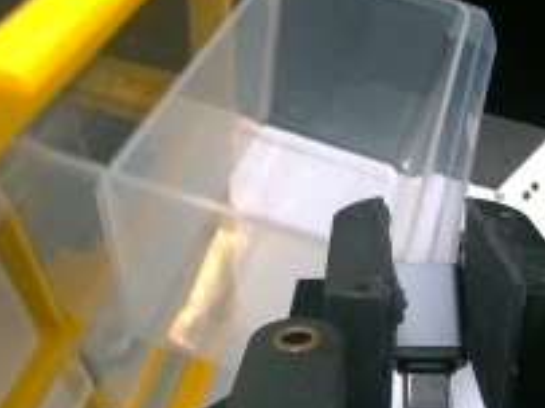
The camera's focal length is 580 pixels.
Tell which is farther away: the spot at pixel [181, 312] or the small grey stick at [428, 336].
The spot at pixel [181, 312].
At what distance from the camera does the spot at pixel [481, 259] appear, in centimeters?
About 9.1 centimeters.
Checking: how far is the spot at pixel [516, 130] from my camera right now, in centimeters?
About 143.2 centimeters.
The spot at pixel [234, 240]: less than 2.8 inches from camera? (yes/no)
No.
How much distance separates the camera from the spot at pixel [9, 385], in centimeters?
About 18.2 centimeters.
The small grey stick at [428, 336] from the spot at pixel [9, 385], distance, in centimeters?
About 13.9 centimeters.
